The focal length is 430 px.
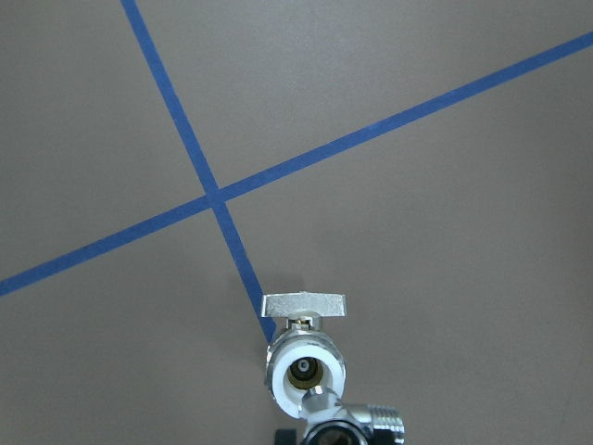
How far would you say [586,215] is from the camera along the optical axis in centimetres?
30.7

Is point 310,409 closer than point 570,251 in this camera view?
Yes

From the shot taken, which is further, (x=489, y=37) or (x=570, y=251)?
(x=489, y=37)

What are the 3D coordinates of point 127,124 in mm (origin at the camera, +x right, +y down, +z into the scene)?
(-123, -70, 310)

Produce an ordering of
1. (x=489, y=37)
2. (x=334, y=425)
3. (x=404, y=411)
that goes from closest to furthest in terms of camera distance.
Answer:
(x=334, y=425)
(x=404, y=411)
(x=489, y=37)

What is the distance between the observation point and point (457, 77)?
320mm

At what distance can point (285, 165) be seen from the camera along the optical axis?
1.007 feet

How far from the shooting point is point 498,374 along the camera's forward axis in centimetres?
29.0

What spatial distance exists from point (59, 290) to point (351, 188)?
21.4cm

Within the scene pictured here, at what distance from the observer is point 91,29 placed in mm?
321

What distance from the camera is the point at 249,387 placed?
28.5 centimetres

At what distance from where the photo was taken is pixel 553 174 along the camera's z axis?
31.1cm

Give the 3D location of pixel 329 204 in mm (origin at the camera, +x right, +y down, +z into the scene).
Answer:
(23, -12, 304)

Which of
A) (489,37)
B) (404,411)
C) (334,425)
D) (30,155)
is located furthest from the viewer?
(489,37)

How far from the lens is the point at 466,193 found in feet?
1.008

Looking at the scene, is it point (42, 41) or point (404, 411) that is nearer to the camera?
point (404, 411)

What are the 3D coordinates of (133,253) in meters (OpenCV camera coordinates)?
(-0.113, 0.023, 0.297)

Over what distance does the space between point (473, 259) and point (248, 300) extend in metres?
0.160

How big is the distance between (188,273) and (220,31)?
18.1 centimetres

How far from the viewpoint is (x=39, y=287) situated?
292 millimetres

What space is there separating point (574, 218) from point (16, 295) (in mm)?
395

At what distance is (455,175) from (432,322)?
10.6 cm

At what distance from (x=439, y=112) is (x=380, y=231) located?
3.93 inches
